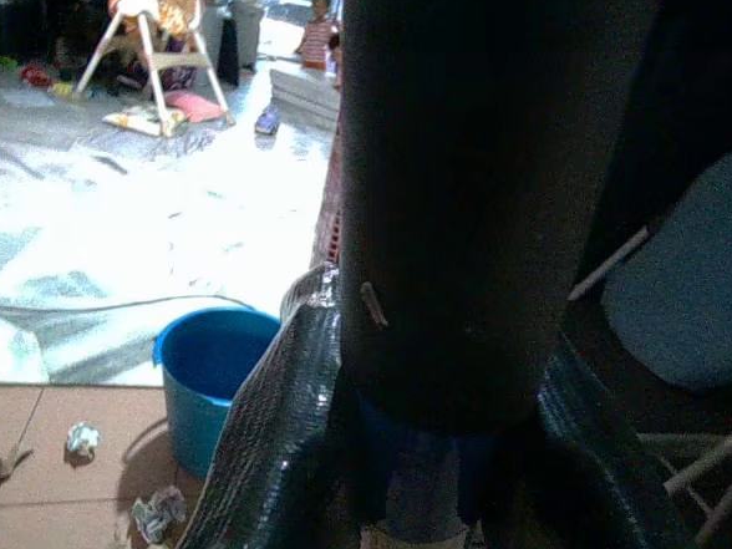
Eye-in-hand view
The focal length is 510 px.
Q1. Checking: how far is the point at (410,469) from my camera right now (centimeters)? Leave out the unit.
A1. 6.2

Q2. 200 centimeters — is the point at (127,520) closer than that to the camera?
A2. Yes

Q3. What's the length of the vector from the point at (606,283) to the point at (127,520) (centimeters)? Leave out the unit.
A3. 99.8

